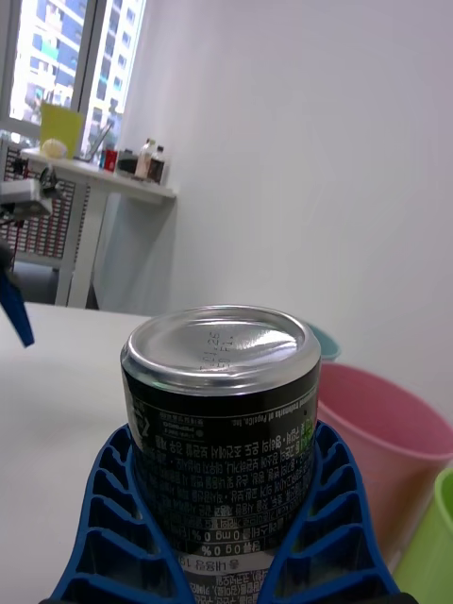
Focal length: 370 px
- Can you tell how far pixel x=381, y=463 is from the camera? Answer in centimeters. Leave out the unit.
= 32.2
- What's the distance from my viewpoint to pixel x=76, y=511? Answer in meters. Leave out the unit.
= 0.419
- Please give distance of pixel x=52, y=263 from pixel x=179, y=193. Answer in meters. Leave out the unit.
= 2.018
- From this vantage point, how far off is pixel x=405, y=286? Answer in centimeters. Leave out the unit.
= 57.5
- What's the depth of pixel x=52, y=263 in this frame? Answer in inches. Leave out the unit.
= 122.4
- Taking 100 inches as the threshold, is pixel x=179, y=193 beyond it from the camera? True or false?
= false
